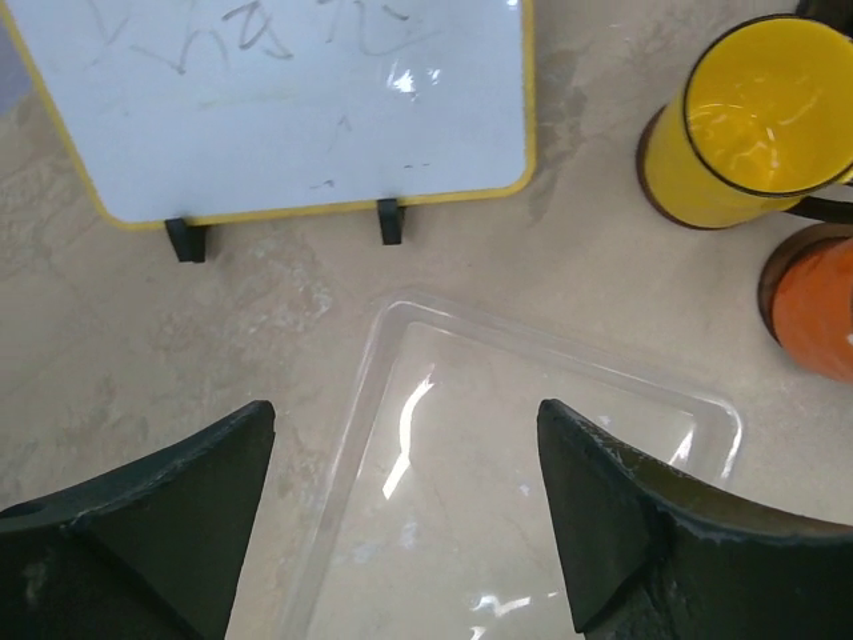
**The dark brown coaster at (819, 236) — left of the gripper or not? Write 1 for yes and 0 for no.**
0

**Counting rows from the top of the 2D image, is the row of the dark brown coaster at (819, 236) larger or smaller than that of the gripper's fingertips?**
The row number is smaller for the dark brown coaster at (819, 236).

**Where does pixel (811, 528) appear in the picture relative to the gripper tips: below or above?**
In the picture, pixel (811, 528) is below the gripper tips.

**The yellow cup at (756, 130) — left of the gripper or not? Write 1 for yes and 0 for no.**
0

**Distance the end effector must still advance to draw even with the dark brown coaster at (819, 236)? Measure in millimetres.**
174 millimetres.

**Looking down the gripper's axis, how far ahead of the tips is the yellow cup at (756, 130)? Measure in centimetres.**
Something like 22.1 centimetres.

